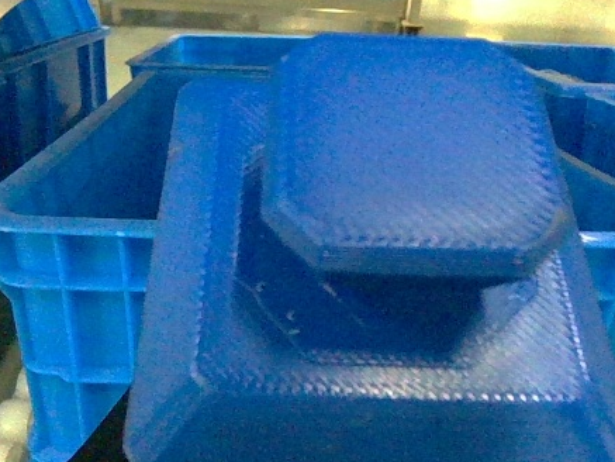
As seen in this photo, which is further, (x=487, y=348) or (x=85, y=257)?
(x=85, y=257)

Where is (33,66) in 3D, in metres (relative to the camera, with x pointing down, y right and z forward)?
(-0.201, -0.336, 0.677)

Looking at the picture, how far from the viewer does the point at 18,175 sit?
27.6 cm

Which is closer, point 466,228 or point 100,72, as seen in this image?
point 466,228

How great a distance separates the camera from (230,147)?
0.217 ft

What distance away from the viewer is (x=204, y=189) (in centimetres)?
6.3

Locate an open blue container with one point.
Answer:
[73, 244]

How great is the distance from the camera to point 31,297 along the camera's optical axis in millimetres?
238

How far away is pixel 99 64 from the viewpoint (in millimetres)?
940

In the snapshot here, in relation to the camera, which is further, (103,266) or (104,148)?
(104,148)

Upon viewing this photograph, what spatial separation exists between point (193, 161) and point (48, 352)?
223mm

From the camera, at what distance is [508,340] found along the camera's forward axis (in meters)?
0.062

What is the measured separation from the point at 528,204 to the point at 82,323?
226mm

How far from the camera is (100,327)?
24.7cm

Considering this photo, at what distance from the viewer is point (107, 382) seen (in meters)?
0.253

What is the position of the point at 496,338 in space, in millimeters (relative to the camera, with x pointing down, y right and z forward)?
(12, 20, 62)

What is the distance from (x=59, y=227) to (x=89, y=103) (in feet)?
2.484
